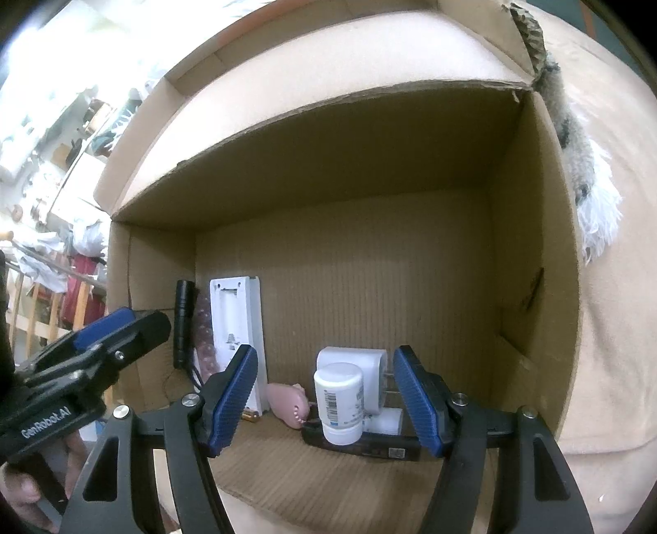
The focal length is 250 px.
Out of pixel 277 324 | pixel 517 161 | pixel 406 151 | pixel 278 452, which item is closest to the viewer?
pixel 517 161

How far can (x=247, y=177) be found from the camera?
13.0 cm

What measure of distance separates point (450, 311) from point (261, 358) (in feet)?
0.492

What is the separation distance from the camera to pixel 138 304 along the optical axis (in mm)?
178

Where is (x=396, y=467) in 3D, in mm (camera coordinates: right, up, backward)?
(42, -121, -114)

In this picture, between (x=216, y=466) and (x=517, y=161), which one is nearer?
(x=517, y=161)

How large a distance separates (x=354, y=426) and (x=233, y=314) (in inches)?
5.13

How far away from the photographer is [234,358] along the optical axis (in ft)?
0.321

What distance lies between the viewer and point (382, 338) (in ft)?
0.536

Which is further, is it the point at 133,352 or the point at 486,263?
the point at 486,263

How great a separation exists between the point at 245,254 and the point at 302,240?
0.058 metres

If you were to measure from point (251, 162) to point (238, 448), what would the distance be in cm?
18.3

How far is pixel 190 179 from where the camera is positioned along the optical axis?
12.1cm

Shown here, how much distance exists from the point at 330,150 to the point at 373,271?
89 millimetres

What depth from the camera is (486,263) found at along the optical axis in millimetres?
139

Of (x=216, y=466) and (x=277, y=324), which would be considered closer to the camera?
(x=216, y=466)

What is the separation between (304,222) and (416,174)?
0.093m

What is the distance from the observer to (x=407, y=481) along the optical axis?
100mm

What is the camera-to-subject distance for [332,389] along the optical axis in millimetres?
119

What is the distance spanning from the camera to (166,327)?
0.118 m

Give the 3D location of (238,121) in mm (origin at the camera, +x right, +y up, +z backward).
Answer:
(-41, 67, -97)

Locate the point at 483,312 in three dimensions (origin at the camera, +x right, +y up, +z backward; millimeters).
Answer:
(99, -27, -138)

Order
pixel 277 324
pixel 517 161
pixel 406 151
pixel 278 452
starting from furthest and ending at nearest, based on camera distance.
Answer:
pixel 277 324
pixel 278 452
pixel 406 151
pixel 517 161
